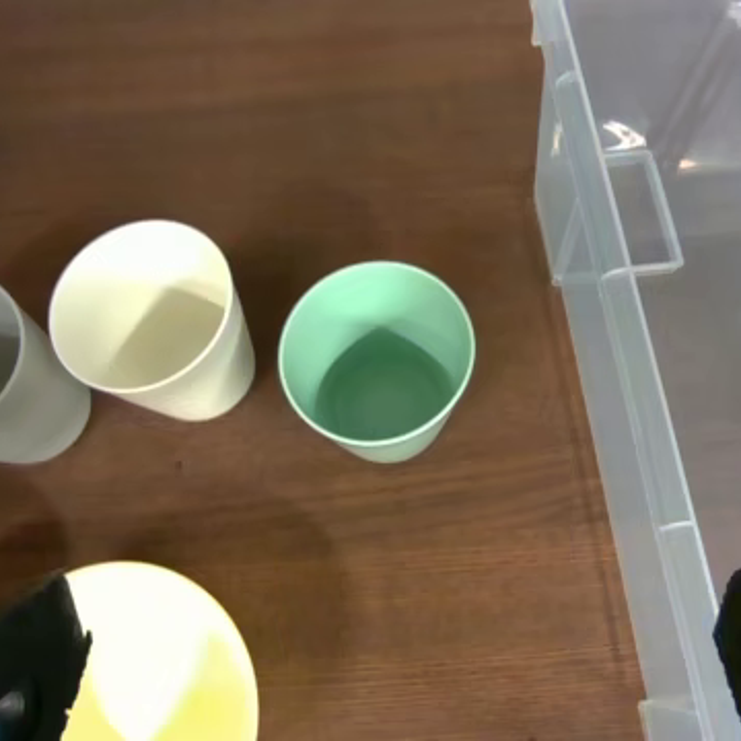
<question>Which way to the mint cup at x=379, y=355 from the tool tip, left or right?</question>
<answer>left</answer>
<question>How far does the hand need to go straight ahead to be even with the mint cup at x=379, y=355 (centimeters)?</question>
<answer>about 24 cm</answer>
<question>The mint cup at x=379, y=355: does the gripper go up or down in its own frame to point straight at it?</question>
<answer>down</answer>
